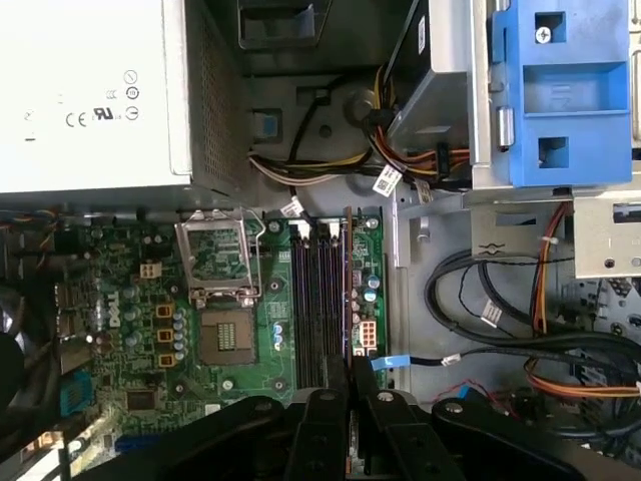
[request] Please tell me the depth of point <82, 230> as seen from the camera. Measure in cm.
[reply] roughly 29.1 centimetres
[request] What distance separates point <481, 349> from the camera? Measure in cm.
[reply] roughly 28.8 centimetres
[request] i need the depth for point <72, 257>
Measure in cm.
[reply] roughly 28.1 centimetres
